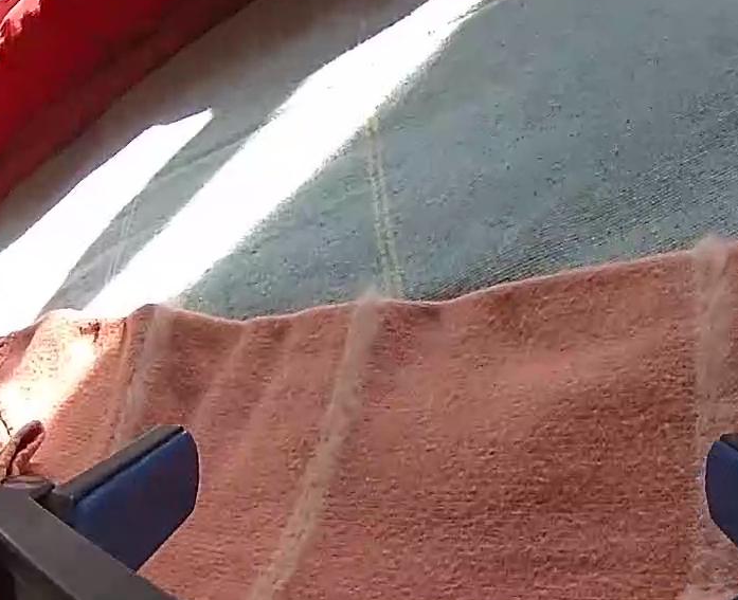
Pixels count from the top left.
<question>Next, the distance between the point at (209,416) and the point at (58,588). In cm, please. A rough figure will do. Just the number.</question>
<answer>21</answer>
<question>The point at (601,320) is how far from the camera? In cm, please. A rough figure will do. Just the number.</question>
<answer>21</answer>
<question>Does the point at (95,556) lie beyond 20 cm of the camera? (yes/no)</question>
<answer>no</answer>
<question>Is the point at (209,416) more than 10 cm from where the picture was taken? (yes/no)</question>
<answer>yes</answer>
<question>The point at (67,555) — depth? In cm, please. A rough figure will do. Just the number.</question>
<answer>8</answer>
<question>Could you estimate how far the point at (58,588) is from the camera? In cm, please. A rough figure will do. Just the number.</question>
<answer>7</answer>
<question>Determine whether the point at (482,560) is positioned at a distance of less than 13 cm from the camera. (yes/no)</question>
<answer>no</answer>
<question>Estimate, in the real 3D scene, the distance from the point at (95,556) to the point at (482,560). In cm, please. A rough figure will do. Just the number.</question>
<answer>12</answer>
